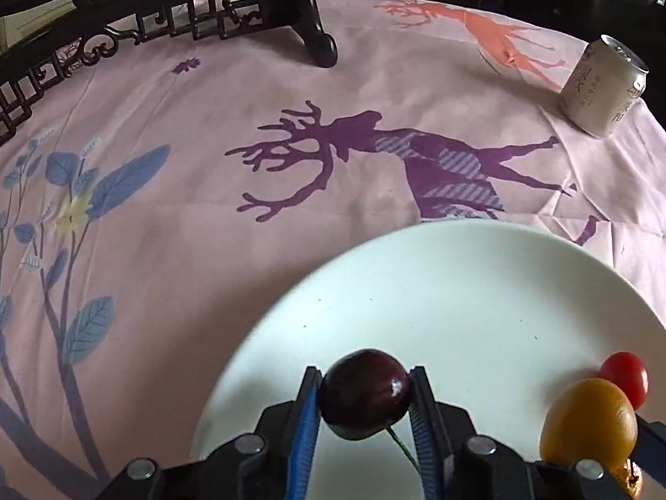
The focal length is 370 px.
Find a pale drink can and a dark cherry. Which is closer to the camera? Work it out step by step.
Pale drink can: at (604, 88), depth ≈ 22.9 cm
Dark cherry: at (364, 403), depth ≈ 10.3 cm
Comparison: 10.3 < 22.9
Closer: dark cherry
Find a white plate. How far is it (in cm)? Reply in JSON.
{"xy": [423, 275], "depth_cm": 16.0}
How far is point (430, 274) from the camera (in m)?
0.16
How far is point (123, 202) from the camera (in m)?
0.18
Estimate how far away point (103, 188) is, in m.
0.18
